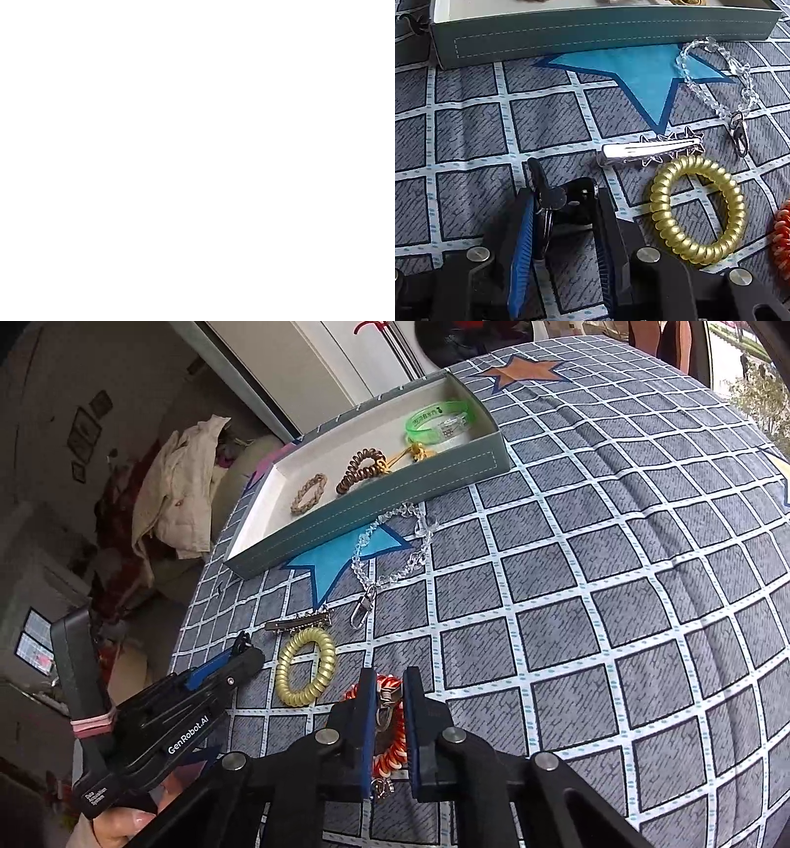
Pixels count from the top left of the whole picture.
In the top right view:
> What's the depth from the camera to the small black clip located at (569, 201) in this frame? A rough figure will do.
0.12 metres.
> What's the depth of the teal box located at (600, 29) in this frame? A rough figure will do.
0.18 metres.
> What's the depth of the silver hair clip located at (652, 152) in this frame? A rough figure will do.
0.15 metres.
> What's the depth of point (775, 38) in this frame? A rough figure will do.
0.25 metres.
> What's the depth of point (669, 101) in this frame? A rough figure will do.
0.18 metres.
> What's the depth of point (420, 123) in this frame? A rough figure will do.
0.14 metres.
